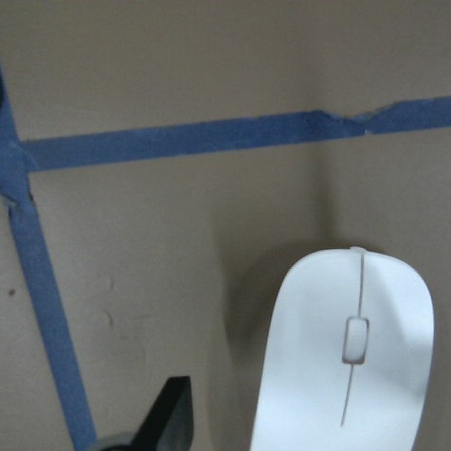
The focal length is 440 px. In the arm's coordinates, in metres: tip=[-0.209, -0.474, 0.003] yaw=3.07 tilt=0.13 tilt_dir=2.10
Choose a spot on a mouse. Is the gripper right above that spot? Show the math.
Mouse: at (347, 365)
Spot straight below the gripper: (321, 382)
Offset right in the picture ~ 0.008 m
Offset up in the picture ~ 0.012 m
Picture right, in the arm's axes = (cos(yaw), sin(yaw)) = (cos(3.07), sin(3.07)) = (-0.997, 0.072)
Picture up, in the arm's axes = (-sin(yaw), cos(yaw)) = (-0.072, -0.997)
Move = offset right * picture right + offset up * picture up = 0.008 * (-0.997, 0.072) + 0.012 * (-0.072, -0.997) = (-0.009, -0.011) m
Goal = tip + move = (-0.209, -0.474) + (-0.009, -0.011) = (-0.218, -0.485) m
Length of the move = sqrt((-0.009)**2 + (-0.011)**2) = 0.014 m
Lined up (within 0.02 m)? 0.014 < 0.02, so yes
